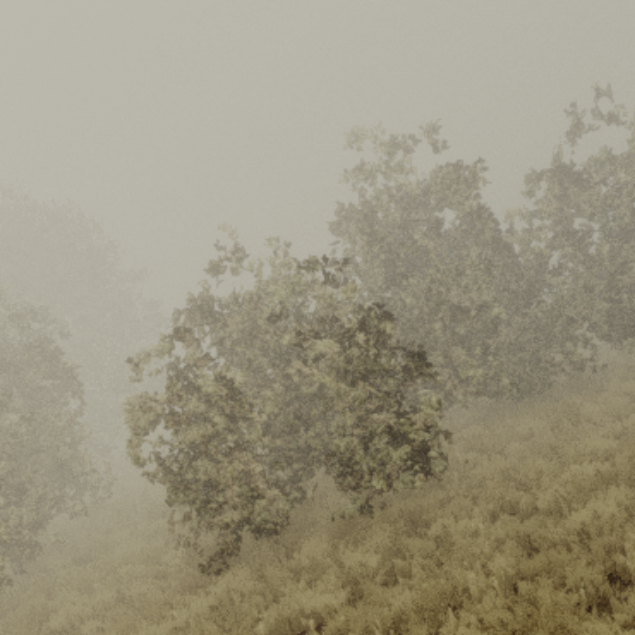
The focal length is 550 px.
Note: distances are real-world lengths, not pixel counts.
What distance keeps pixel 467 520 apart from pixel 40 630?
7.18m

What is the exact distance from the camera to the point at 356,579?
23.4 ft

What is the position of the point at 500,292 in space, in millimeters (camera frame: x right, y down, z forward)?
(4690, -556, 14214)

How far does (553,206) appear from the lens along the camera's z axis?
1443cm

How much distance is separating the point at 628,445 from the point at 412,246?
260 inches

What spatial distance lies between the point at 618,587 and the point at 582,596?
660 mm

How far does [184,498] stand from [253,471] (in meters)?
1.22

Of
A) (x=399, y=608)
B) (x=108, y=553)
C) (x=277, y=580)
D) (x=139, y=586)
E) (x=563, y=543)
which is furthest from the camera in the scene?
(x=108, y=553)

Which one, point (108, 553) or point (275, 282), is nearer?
point (275, 282)

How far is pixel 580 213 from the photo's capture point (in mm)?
15319

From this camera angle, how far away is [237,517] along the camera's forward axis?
26.3 ft

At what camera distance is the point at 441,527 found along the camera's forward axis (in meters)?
7.63

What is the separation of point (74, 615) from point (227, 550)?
2650mm

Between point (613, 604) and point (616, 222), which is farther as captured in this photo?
point (616, 222)

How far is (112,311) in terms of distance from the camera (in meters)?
34.8

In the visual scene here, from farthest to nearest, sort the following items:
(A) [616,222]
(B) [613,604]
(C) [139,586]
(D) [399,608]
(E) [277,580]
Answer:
(A) [616,222]
(C) [139,586]
(E) [277,580]
(D) [399,608]
(B) [613,604]

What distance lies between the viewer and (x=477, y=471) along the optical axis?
9.50 metres

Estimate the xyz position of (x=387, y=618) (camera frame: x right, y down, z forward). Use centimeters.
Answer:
(74, 322, 545)

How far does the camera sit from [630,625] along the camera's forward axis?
4.68 meters

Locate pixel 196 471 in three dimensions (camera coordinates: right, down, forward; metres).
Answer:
(-1.95, 2.51, 8.63)

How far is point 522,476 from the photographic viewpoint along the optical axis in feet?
28.6

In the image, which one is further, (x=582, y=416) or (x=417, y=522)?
(x=582, y=416)

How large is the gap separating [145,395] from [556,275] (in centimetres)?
1066
